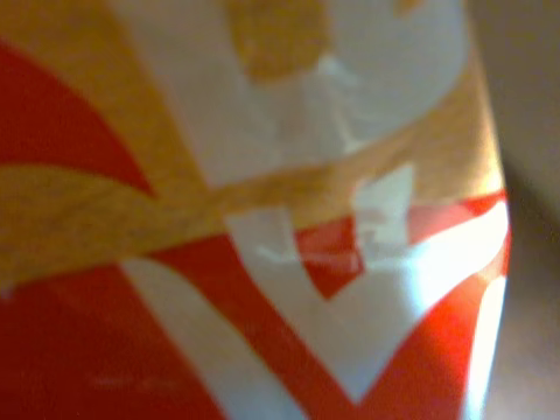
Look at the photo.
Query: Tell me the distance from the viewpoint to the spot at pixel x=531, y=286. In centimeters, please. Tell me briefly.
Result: The spot at pixel x=531, y=286 is at a depth of 51 cm.
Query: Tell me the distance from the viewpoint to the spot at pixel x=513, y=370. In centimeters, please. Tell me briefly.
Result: The spot at pixel x=513, y=370 is at a depth of 47 cm.
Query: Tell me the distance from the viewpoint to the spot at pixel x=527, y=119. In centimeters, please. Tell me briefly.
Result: The spot at pixel x=527, y=119 is at a depth of 55 cm.
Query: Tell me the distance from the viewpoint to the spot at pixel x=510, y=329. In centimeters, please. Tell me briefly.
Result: The spot at pixel x=510, y=329 is at a depth of 49 cm.
